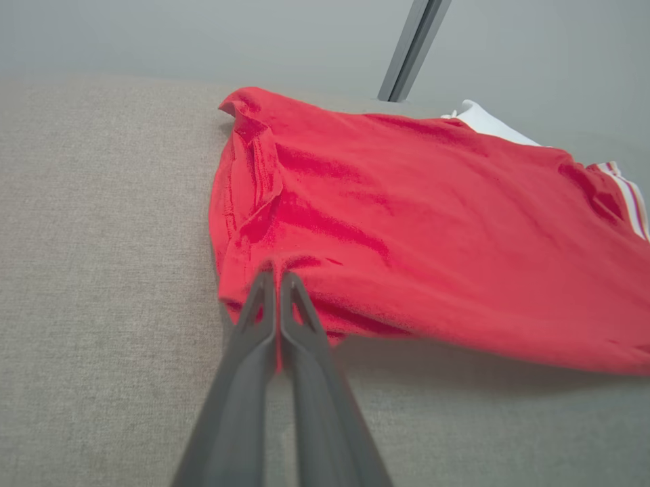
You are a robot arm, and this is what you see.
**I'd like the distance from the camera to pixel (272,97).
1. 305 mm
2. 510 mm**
1. 305 mm

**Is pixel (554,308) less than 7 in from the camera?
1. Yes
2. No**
2. No

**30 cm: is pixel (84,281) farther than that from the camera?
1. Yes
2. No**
2. No

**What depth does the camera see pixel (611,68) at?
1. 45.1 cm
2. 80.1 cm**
2. 80.1 cm

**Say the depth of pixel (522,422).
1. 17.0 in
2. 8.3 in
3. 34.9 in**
2. 8.3 in

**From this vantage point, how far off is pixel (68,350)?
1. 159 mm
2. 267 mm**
1. 159 mm

